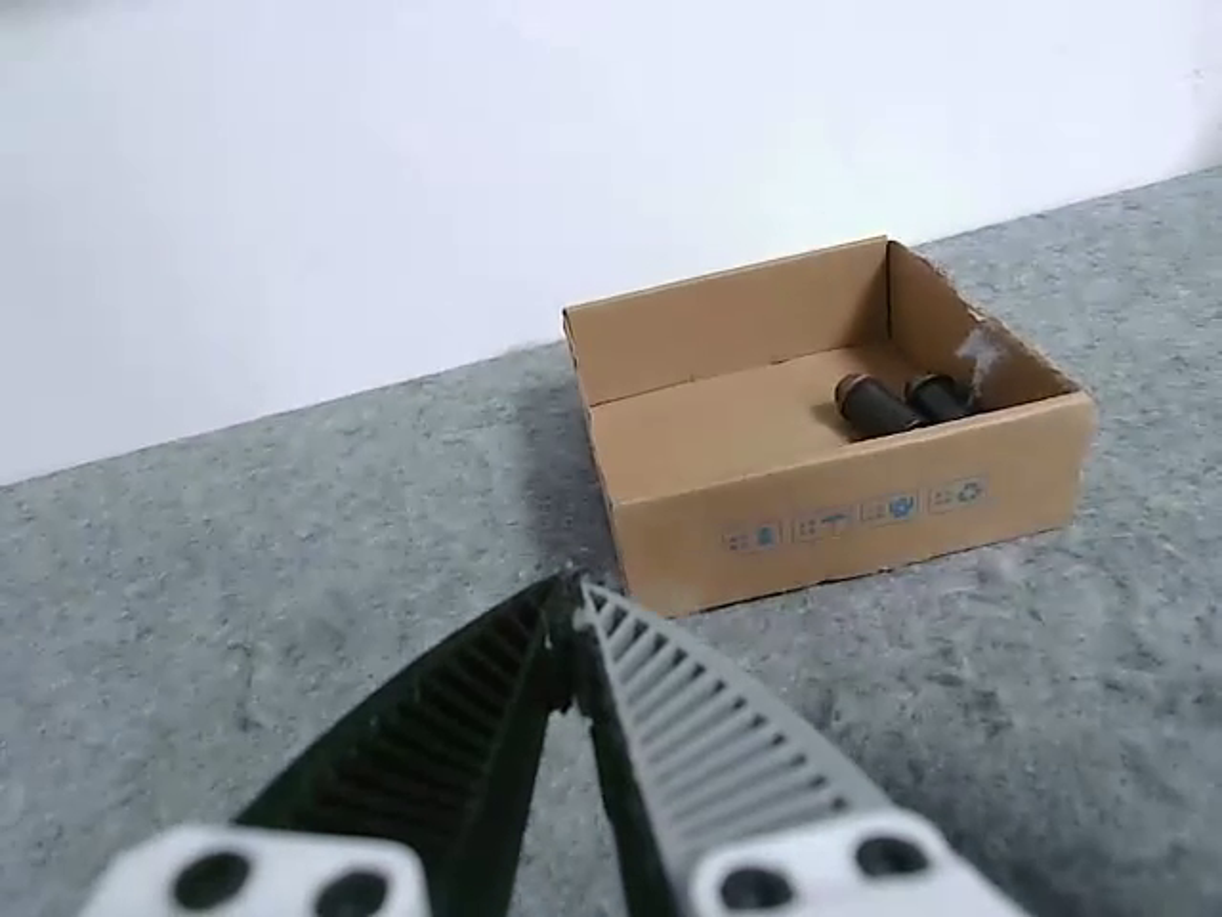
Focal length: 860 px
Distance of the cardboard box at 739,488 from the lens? 25.8 centimetres
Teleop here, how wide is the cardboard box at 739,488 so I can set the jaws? 17.2 centimetres
